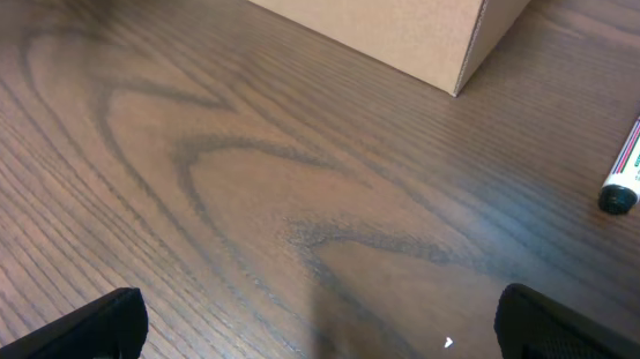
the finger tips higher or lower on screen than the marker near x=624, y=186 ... Lower.
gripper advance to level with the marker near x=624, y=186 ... 0.092 metres.
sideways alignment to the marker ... Right 0.150 metres.
